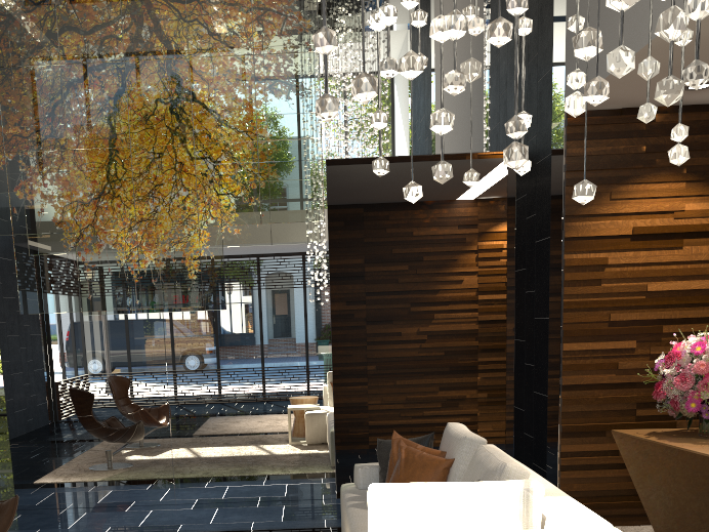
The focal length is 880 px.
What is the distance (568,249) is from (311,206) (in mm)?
1805

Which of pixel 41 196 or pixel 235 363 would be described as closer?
pixel 41 196

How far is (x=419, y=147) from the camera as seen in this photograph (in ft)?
25.0

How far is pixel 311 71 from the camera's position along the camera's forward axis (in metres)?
6.69

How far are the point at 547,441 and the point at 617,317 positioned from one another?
1.00 m

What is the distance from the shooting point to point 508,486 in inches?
136

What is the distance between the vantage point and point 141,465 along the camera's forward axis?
7.36 m

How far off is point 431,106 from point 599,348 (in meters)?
2.53

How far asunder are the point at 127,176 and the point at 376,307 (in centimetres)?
446

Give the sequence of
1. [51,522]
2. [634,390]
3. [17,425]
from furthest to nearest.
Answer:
[17,425]
[51,522]
[634,390]

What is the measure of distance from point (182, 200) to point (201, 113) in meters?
0.60

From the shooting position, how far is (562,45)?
640cm

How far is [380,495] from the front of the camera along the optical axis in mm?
3414

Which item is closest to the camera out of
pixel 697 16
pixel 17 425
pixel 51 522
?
pixel 697 16

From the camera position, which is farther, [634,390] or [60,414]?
[60,414]

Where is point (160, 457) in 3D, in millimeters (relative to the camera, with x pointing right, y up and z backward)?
(-1662, -1599, -7375)

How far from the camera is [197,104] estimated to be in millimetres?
6637

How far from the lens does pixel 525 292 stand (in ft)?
23.8

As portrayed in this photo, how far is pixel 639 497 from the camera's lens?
19.2 ft

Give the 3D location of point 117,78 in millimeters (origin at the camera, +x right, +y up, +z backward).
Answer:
(-1671, 1279, -6618)

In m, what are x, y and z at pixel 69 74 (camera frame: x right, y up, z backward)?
(-2.01, 1.31, -6.60)

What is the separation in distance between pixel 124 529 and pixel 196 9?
148 inches

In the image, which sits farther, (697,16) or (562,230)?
(562,230)
